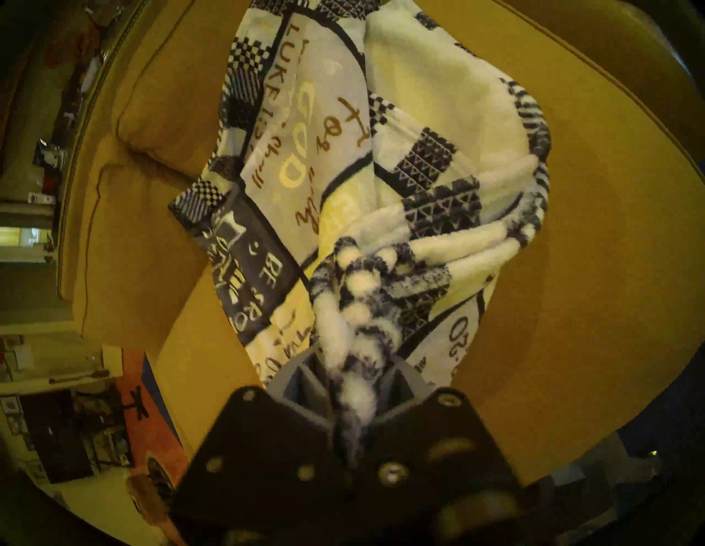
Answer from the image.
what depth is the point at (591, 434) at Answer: Maybe 24.4 centimetres.
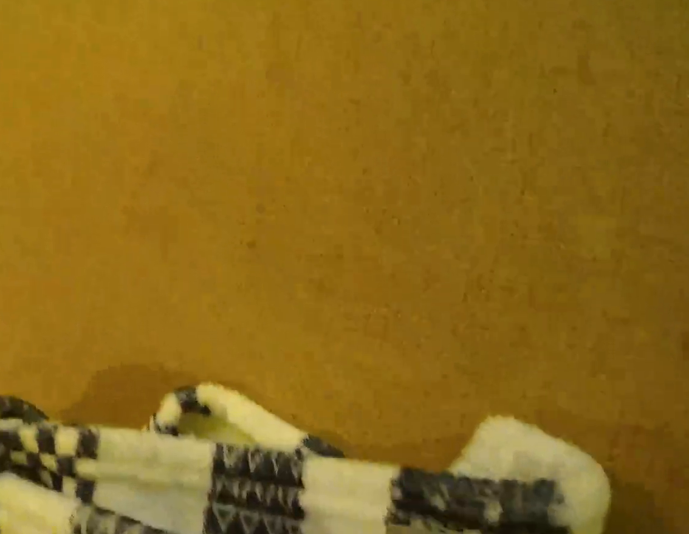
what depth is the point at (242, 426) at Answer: Maybe 22.3 centimetres.
